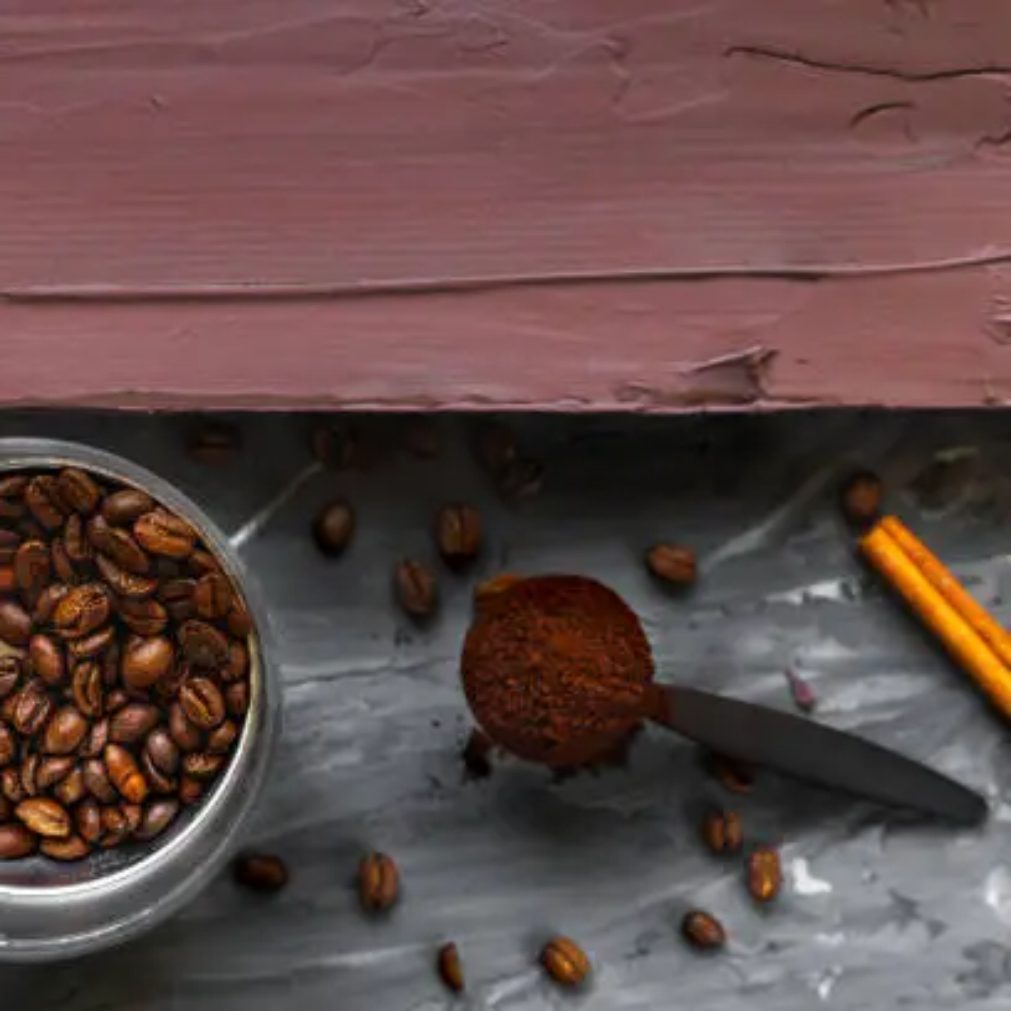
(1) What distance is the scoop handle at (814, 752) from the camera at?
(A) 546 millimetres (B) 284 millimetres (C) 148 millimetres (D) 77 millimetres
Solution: A
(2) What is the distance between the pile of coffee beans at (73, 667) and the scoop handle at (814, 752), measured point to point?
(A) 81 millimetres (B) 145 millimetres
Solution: B
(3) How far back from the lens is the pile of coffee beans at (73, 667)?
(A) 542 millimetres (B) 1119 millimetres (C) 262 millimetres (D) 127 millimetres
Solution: A
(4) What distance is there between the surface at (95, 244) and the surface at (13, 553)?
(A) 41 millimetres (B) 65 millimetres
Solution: B
